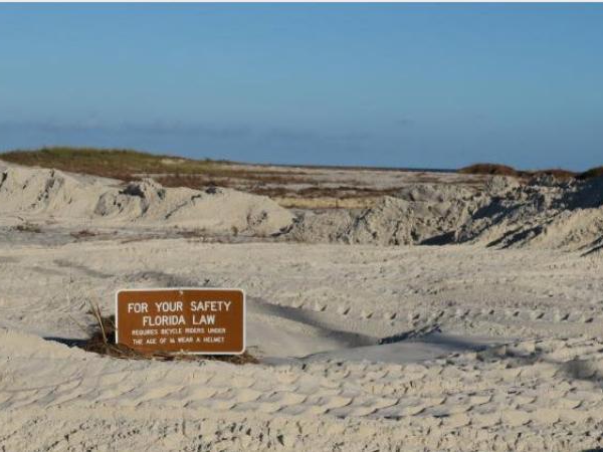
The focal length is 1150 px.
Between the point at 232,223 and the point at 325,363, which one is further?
the point at 232,223

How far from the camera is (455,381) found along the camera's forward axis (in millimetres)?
8935

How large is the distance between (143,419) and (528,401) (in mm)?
2792

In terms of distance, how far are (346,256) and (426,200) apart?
6595 millimetres

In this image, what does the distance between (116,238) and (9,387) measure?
1512cm

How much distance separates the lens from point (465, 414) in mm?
7838

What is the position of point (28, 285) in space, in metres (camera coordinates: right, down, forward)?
(-3.79, 0.83, 15.83)

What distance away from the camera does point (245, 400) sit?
25.7ft

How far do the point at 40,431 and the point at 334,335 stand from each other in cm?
629

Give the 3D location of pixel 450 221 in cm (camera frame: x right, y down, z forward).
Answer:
(300, -9, 2322)

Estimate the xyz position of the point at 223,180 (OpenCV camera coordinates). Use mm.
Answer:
(-3328, -1955, 48979)

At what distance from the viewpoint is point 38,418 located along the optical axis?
7439 millimetres

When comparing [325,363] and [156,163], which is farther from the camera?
[156,163]

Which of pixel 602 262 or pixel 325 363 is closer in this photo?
pixel 325 363

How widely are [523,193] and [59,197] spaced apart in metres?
12.2

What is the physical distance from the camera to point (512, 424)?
7703 millimetres

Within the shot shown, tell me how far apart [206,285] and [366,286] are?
2212mm

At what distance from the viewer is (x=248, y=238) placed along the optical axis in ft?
78.3

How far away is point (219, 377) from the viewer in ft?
26.9

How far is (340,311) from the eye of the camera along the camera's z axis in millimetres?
14282

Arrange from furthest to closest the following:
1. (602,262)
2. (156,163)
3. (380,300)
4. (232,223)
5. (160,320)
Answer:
(156,163), (232,223), (602,262), (380,300), (160,320)

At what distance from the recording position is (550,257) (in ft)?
60.2

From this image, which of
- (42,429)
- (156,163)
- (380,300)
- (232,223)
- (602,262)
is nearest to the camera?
(42,429)
